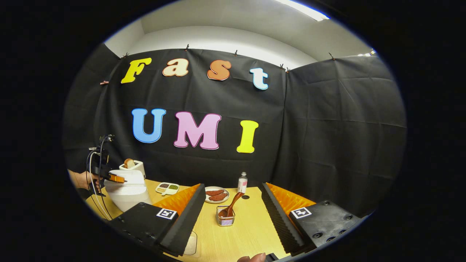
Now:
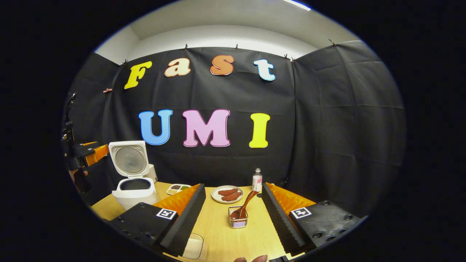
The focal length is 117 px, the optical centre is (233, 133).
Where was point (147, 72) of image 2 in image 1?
[145, 68]
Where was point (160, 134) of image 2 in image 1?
[152, 132]
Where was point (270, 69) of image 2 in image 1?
[264, 78]
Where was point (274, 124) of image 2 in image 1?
[261, 131]
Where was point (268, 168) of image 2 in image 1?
[252, 172]
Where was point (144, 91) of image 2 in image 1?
[140, 87]
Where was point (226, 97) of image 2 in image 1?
[220, 102]
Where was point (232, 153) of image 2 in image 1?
[219, 156]
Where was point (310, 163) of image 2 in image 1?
[292, 170]
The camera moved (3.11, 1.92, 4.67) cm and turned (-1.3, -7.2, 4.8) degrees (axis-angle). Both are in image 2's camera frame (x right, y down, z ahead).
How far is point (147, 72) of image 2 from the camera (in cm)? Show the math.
Match in image 1: (145, 68)
Lens distortion: too large to triangulate
Estimated depth ≈ 70.5 cm
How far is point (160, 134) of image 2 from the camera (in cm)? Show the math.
Match in image 1: (152, 132)
Lens distortion: too large to triangulate
Estimated depth ≈ 79.9 cm
